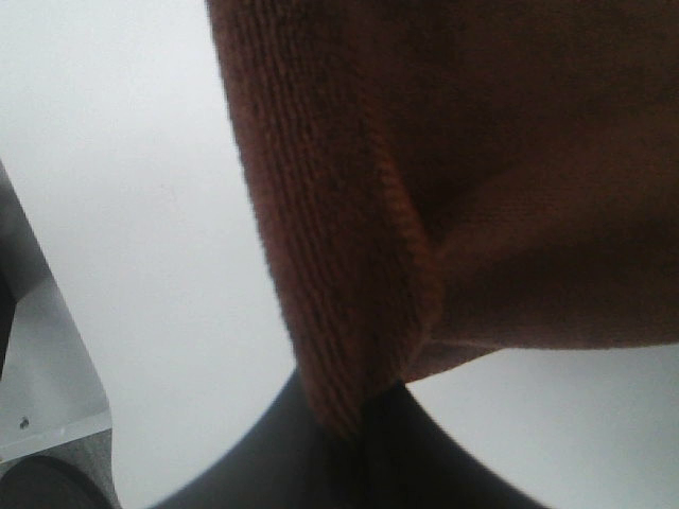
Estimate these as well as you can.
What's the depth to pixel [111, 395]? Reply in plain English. 24.6 cm.
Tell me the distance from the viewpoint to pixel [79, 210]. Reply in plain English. Its depth is about 22.3 cm.
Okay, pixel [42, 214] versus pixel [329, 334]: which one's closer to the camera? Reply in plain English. Should be pixel [329, 334].
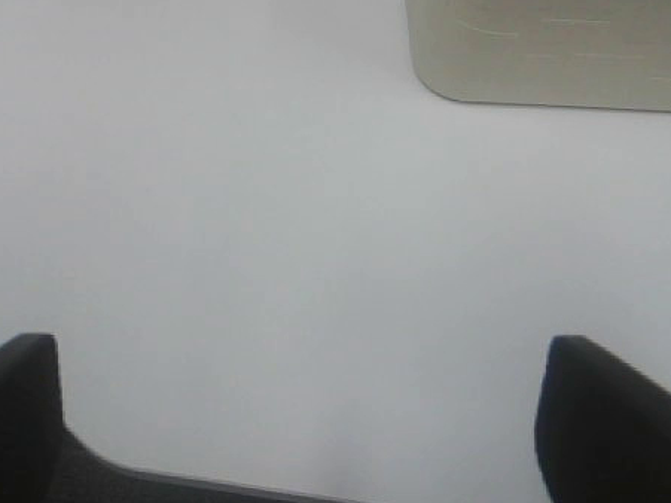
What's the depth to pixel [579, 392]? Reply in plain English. 11.0 cm.
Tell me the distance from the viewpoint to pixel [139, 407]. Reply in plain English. Its depth is about 35.1 cm.
